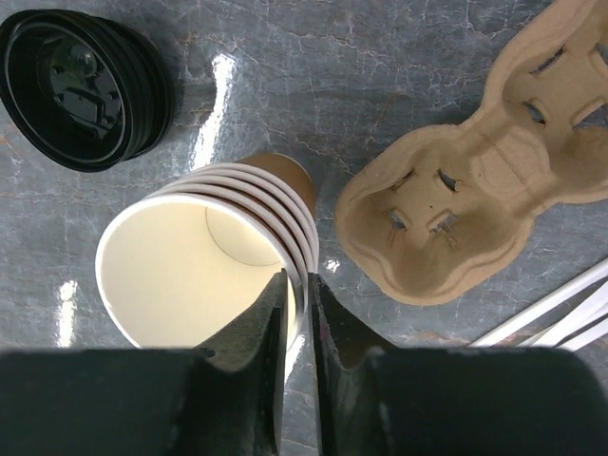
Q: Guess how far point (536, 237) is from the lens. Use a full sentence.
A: The z-distance from the camera to point (536, 237) is 26.2 centimetres.
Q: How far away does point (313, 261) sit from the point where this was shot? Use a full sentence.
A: Point (313, 261) appears at a camera distance of 17.3 centimetres.
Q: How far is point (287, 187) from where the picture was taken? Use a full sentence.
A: Point (287, 187) has a depth from the camera of 17.0 centimetres.
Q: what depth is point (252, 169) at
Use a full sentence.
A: In camera coordinates, point (252, 169) has a depth of 16.8 centimetres.
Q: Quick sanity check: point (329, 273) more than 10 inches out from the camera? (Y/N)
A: Y.
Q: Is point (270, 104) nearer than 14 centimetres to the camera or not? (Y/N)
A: N.
